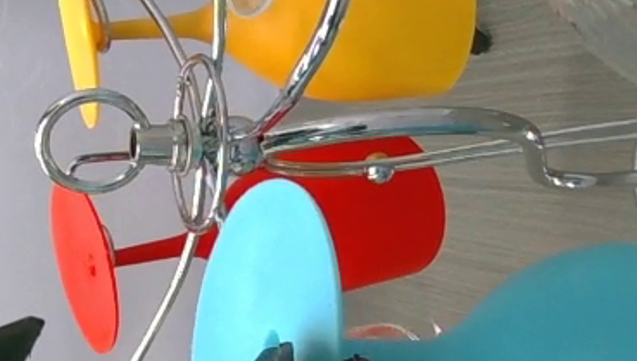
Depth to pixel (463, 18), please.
34.5 cm.
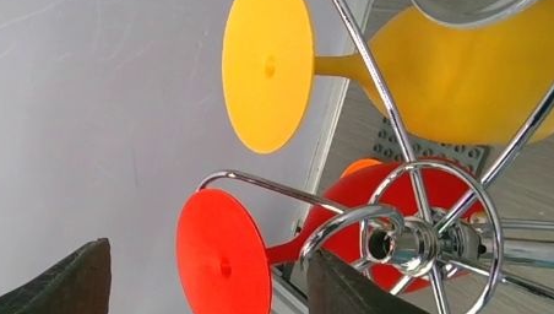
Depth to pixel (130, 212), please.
64.5 cm.
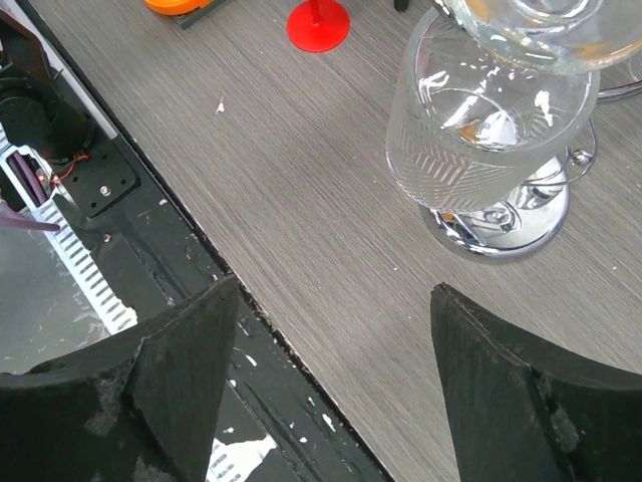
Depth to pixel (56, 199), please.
49.2 cm.
